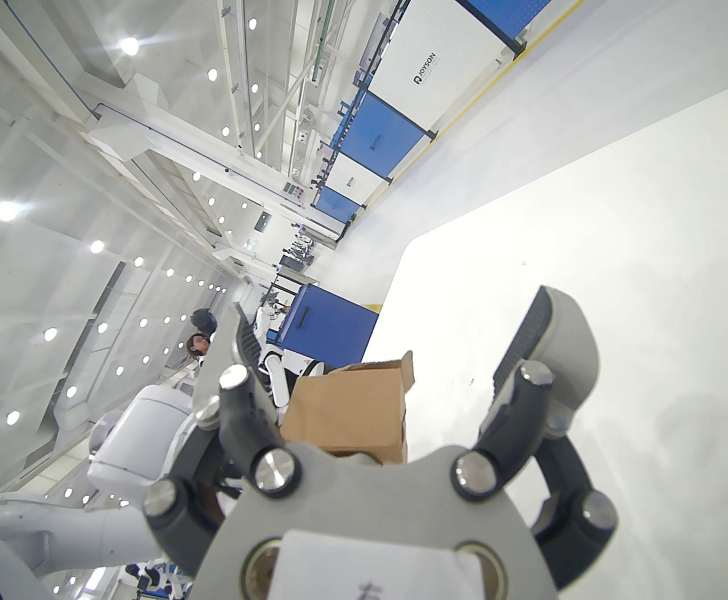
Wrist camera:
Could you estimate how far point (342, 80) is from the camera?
Its depth is about 4.76 m.

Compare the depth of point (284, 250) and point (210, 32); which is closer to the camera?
point (210, 32)

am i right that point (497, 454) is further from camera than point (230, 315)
No

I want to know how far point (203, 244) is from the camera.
Estimated at 6.12 m.

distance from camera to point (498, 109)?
Point (498, 109) sits about 2.50 m away.

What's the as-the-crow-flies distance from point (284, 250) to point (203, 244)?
roughly 1.84 m

